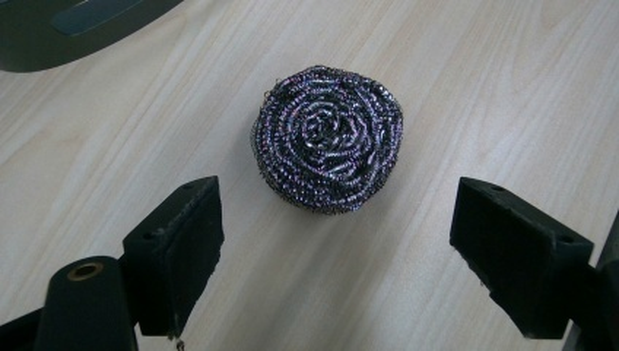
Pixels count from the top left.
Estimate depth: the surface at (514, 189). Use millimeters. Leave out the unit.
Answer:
152
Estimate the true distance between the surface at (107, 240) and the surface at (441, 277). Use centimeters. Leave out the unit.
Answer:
15.2
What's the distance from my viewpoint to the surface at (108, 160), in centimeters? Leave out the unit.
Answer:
14.9
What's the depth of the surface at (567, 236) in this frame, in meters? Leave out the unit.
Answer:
0.065
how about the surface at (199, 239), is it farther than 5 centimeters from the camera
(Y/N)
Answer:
Y
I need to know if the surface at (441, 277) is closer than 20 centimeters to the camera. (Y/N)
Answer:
Y
